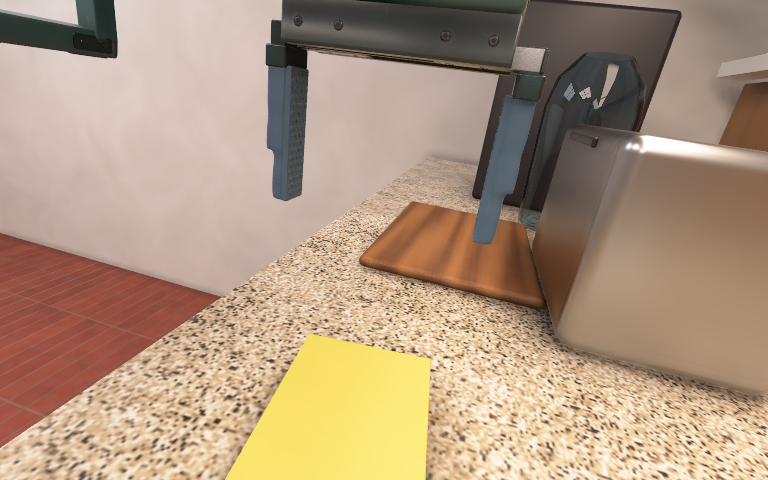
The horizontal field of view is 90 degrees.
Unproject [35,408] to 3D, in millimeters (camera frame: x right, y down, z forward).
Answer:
(-1127, 545, 1242)

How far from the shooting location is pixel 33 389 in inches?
51.53

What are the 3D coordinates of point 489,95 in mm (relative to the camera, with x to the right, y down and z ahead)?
(379, -519, 1379)

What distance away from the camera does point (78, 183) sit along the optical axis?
6.646ft

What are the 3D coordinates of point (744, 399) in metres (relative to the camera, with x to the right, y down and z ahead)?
(0.310, 0.137, 0.331)

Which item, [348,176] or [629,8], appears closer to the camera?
[629,8]

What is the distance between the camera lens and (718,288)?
1.008 ft

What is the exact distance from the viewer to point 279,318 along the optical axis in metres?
0.34

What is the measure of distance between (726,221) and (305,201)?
1546 mm

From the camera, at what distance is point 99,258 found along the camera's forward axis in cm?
215.6

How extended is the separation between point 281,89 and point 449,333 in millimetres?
256

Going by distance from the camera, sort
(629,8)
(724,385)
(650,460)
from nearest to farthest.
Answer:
(650,460) → (724,385) → (629,8)

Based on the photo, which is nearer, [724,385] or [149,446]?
[149,446]

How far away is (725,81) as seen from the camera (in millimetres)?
1192

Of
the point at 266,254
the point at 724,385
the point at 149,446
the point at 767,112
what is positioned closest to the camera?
the point at 149,446

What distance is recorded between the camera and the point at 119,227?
6.708ft

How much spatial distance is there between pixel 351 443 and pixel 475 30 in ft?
0.67

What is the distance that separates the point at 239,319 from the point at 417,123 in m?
1.28

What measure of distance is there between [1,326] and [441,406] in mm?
2077

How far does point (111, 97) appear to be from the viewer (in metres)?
1.81

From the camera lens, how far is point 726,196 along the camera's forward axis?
11.29 inches

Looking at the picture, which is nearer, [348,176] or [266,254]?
[348,176]

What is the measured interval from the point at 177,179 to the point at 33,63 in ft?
2.97
